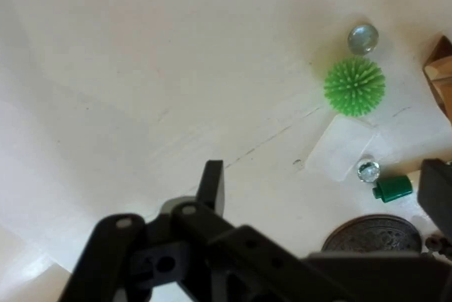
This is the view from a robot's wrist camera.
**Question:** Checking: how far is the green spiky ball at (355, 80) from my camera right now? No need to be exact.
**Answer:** Approximately 22 cm

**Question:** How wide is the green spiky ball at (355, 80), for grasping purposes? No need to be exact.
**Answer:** Approximately 4 cm

